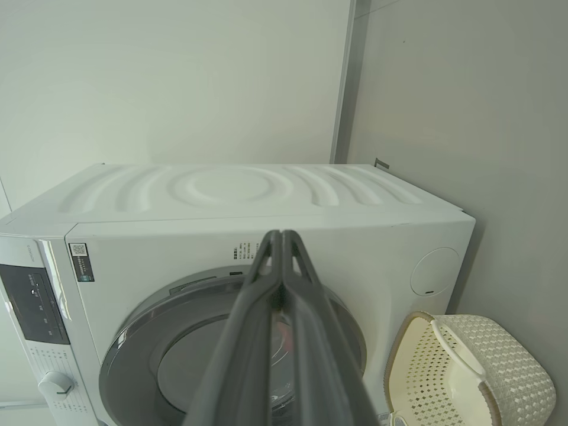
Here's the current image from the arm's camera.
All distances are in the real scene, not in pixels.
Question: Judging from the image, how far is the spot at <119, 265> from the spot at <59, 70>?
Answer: 678 millimeters

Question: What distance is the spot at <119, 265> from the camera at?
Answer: 414 millimeters

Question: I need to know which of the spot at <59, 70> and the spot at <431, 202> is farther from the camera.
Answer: the spot at <59, 70>

